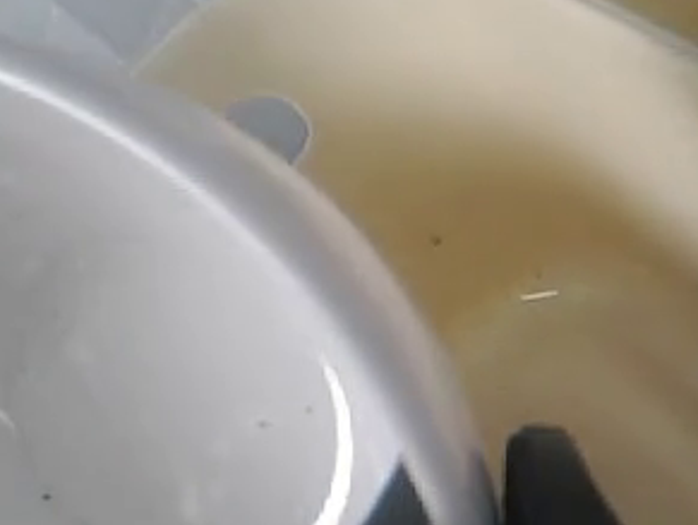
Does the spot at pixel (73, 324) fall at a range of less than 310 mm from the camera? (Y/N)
Y.
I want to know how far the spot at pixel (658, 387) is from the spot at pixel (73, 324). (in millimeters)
221
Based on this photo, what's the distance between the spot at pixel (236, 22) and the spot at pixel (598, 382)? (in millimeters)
146
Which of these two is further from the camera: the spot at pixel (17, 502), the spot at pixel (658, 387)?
spot at pixel (658, 387)
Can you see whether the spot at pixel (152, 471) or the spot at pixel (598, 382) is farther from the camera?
spot at pixel (598, 382)
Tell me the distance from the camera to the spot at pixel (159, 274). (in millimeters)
134
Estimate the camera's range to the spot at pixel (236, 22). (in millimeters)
313
